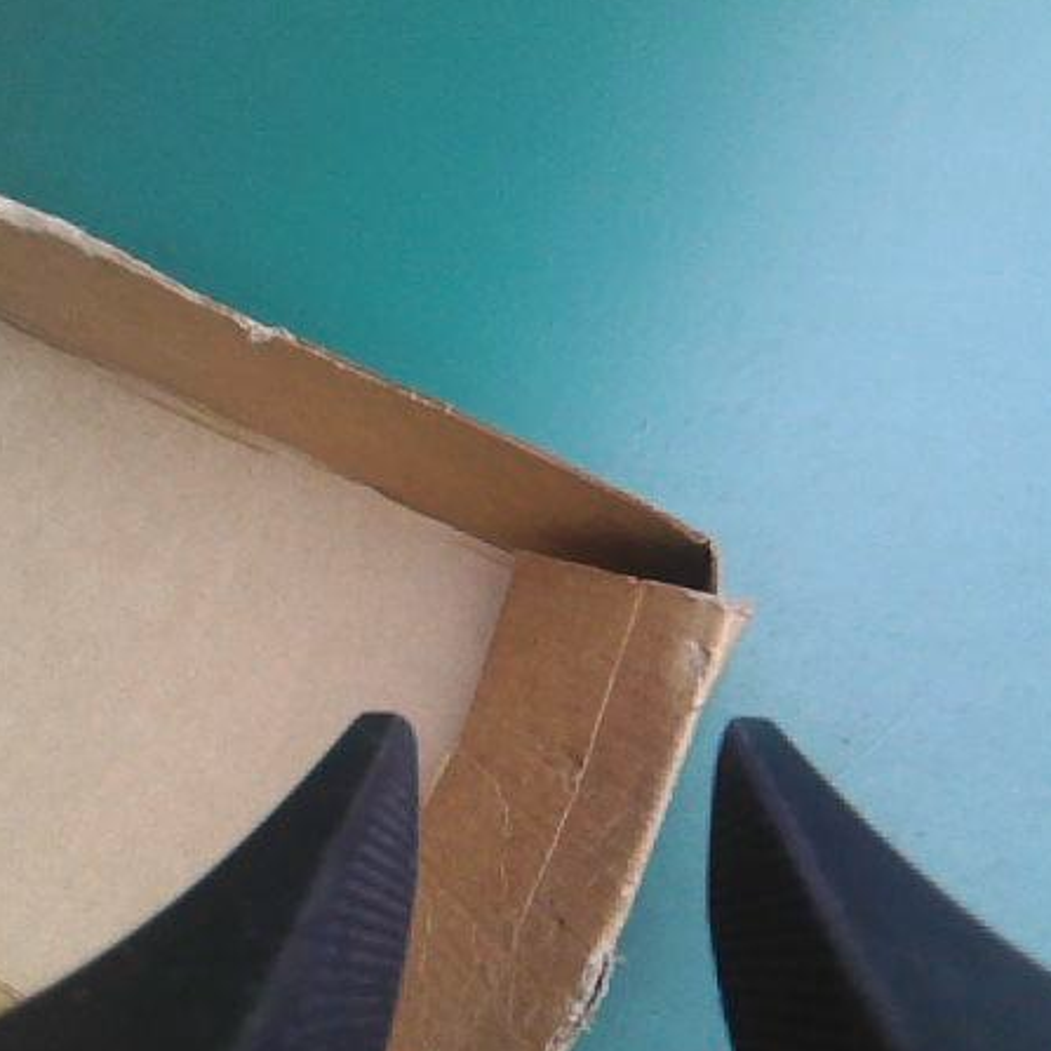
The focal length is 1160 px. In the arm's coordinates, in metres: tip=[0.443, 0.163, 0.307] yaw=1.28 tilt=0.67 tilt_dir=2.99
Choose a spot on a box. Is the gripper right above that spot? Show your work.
Box: pixel (132, 541)
Spot straight below the gripper: (625, 833)
Gap right in the picture ≈ -0.145 m
Gap up in the picture ≈ 0.081 m
Picture right, in the arm's axes = (cos(yaw), sin(yaw)) = (cos(1.28), sin(1.28)) = (0.287, 0.958)
Picture up, in the arm's axes = (-sin(yaw), cos(yaw)) = (-0.958, 0.287)
Move = gap right · picture right + gap up · picture up = -0.145 · (0.287, 0.958) + 0.081 · (-0.958, 0.287) = (-0.119, -0.116) m
New position = tip + move = (0.443, 0.163) + (-0.119, -0.116) = (0.324, 0.047) m
Length of the move = √((-0.119)² + (-0.116)²) = 0.166 m
Lined up (within 0.02 m)? 0.166 ≥ 0.02, so no
